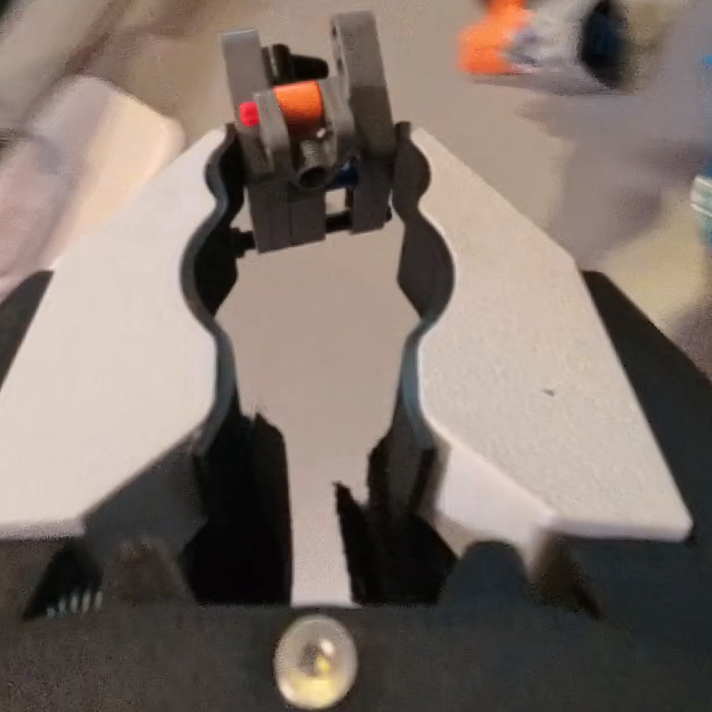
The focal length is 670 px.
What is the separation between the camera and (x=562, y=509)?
0.069 meters

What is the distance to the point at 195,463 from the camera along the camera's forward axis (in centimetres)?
7.3

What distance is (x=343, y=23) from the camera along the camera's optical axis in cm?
12.2

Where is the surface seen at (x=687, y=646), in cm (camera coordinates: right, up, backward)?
(2.6, -2.2, -6.2)

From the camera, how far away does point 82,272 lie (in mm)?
90

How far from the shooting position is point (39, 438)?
0.072 m

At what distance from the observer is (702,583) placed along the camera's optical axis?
0.065 meters

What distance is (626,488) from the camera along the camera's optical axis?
0.071 m

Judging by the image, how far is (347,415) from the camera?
0.885ft

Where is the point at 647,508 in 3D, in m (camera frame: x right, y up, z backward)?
(0.027, -0.013, -0.070)

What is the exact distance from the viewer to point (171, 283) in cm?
8.9

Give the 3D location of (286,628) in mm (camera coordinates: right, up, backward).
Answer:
(-6, -20, -57)
